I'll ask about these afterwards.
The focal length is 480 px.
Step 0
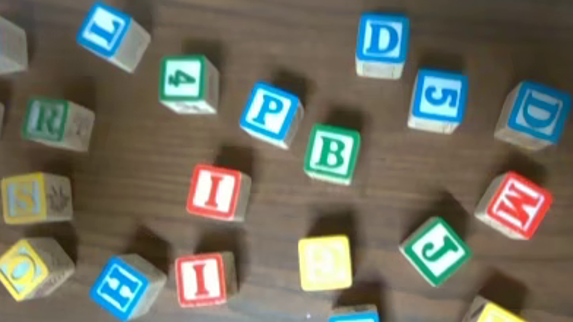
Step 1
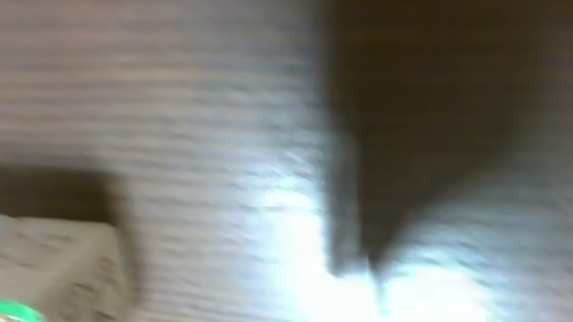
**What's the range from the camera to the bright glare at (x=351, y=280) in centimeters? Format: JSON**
{"result_cm": 10.6}

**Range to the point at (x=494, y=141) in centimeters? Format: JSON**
{"result_cm": 8.5}

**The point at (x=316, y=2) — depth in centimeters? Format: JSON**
{"result_cm": 8.5}

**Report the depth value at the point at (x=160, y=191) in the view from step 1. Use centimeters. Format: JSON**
{"result_cm": 11.0}

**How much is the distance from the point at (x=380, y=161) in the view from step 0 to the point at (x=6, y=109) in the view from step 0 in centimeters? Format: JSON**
{"result_cm": 27.5}

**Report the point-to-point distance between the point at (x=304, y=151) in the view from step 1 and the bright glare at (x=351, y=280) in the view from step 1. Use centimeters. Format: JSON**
{"result_cm": 3.2}

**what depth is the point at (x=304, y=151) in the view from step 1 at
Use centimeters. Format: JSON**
{"result_cm": 9.6}

